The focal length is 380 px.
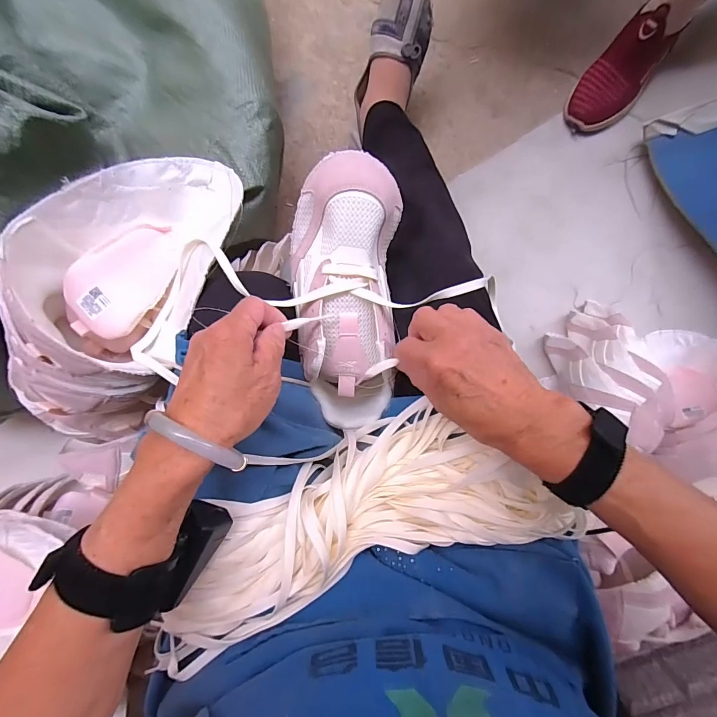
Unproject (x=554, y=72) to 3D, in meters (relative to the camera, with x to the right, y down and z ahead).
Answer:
(0.335, -0.489, 0.645)

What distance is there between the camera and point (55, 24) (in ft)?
1.71

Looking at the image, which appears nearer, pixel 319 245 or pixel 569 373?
pixel 319 245

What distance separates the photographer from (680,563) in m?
0.21

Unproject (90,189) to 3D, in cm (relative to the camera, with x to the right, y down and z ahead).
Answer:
(-24.0, -15.2, 33.7)

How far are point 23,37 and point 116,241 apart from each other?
402mm

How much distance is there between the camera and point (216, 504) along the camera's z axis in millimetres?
287

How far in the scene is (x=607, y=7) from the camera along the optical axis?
2.017 ft

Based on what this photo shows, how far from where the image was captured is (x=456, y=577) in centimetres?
29.2

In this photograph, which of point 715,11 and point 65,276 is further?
point 715,11

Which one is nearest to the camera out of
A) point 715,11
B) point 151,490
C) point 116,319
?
point 151,490

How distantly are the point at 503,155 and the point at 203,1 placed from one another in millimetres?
493

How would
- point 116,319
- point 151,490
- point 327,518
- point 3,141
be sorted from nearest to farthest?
point 151,490 < point 327,518 < point 116,319 < point 3,141

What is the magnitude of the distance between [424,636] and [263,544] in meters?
0.14

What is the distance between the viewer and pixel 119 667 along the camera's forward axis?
210 millimetres

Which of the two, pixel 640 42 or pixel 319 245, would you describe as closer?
pixel 319 245

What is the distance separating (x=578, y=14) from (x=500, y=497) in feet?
2.64

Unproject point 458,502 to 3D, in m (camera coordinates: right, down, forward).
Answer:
(0.079, 0.113, 0.296)

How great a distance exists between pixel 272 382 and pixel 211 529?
4.54 inches

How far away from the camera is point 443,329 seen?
273 mm

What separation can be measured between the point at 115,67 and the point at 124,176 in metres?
0.35

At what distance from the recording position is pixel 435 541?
296mm

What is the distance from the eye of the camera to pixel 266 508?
31.4cm
